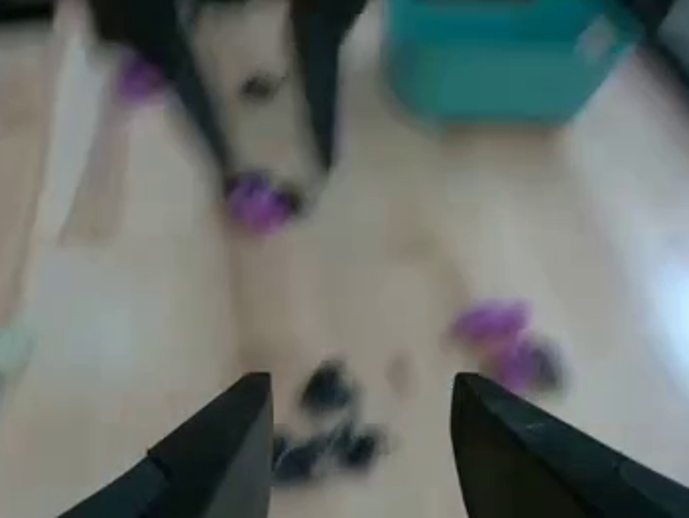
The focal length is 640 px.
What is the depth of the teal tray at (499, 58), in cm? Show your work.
Physical span ~ 15.4 cm
Edge pixels: (386, 47), (632, 47)
Span in pixels = 632 - 386 = 246 px
Distance = focal length * physical span / span in pixels = 640 * 15.4 / 246 = 40.1 cm
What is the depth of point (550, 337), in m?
0.32
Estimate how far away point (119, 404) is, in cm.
26.9
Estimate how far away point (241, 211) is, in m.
0.35
